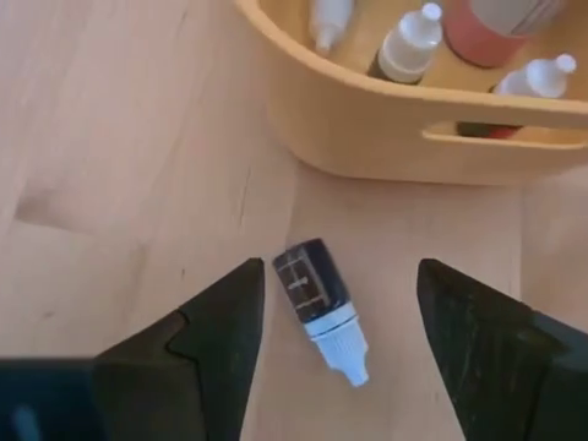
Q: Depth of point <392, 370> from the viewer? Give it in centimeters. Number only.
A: 14.0
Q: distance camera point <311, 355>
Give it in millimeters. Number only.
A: 138
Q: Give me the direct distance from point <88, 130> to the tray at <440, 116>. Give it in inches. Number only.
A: 5.0
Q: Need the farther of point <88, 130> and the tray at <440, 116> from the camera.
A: point <88, 130>
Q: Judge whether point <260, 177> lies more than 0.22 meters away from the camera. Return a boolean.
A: False
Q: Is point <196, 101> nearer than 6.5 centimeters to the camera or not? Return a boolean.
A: False
